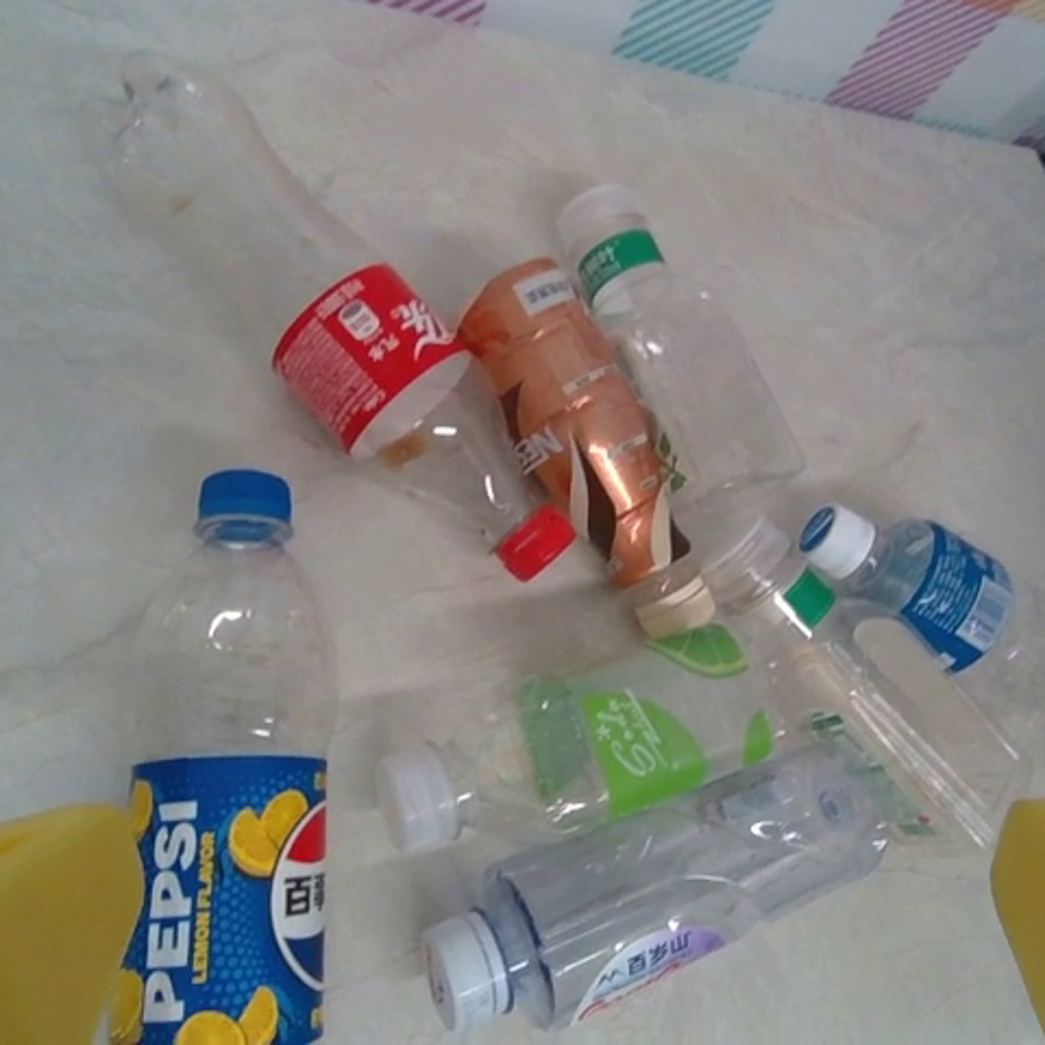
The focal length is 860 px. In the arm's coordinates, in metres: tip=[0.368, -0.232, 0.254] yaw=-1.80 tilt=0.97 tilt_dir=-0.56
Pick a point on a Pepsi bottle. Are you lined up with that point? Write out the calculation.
Pepsi bottle: at (234, 874)
Spot straight below the gripper: (299, 898)
Offset right in the image ≈ -0.018 m
Offset up in the image ≈ 0.006 m
Image right, in the arm's axes = (cos(yaw), sin(yaw)) = (cos(-1.80), sin(-1.80)) = (-0.227, -0.974)
Image up, in the arm's axes = (-sin(yaw), cos(yaw)) = (0.974, -0.227)
Move = offset right × image right + offset up × image up = -0.018 × (-0.227, -0.974) + 0.006 × (0.974, -0.227) = (0.010, 0.016) m
Target = tip + move = (0.368, -0.232) + (0.010, 0.016) = (0.378, -0.216) m
Distance to move = √(0.010² + 0.016²) = 0.019 m
Lined up (within 0.02 m)? 0.019 < 0.02, so yes
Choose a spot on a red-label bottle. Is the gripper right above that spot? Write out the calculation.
Red-label bottle: at (371, 360)
Spot straight below the gripper: (299, 898)
Offset right in the image ≈ 0.003 m
Offset up in the image ≈ 0.175 m
Image right, in the arm's axes = (cos(yaw), sin(yaw)) = (cos(-1.80), sin(-1.80)) = (-0.227, -0.974)
Image up, in the arm's axes = (-sin(yaw), cos(yaw)) = (0.974, -0.227)
Move = offset right × image right + offset up × image up = 0.003 × (-0.227, -0.974) + 0.175 × (0.974, -0.227) = (0.170, -0.043) m
Target = tip + move = (0.368, -0.232) + (0.170, -0.043) = (0.538, -0.275) m
Distance to move = √(0.170² + (-0.043)²) = 0.175 m
Lined up (within 0.02 m)? 0.175 ≥ 0.02, so no
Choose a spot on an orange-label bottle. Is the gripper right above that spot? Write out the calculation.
Orange-label bottle: at (575, 425)
Spot straight below the gripper: (299, 898)
Offset right in the image ≈ 0.086 m
Offset up in the image ≈ 0.172 m
Image right, in the arm's axes = (cos(yaw), sin(yaw)) = (cos(-1.80), sin(-1.80)) = (-0.227, -0.974)
Image up, in the arm's axes = (-sin(yaw), cos(yaw)) = (0.974, -0.227)
Move = offset right × image right + offset up × image up = 0.086 × (-0.227, -0.974) + 0.172 × (0.974, -0.227) = (0.148, -0.123) m
Target = tip + move = (0.368, -0.232) + (0.148, -0.123) = (0.516, -0.355) m
Distance to move = √(0.148² + (-0.123)²) = 0.192 m
Lined up (within 0.02 m)? 0.192 ≥ 0.02, so no
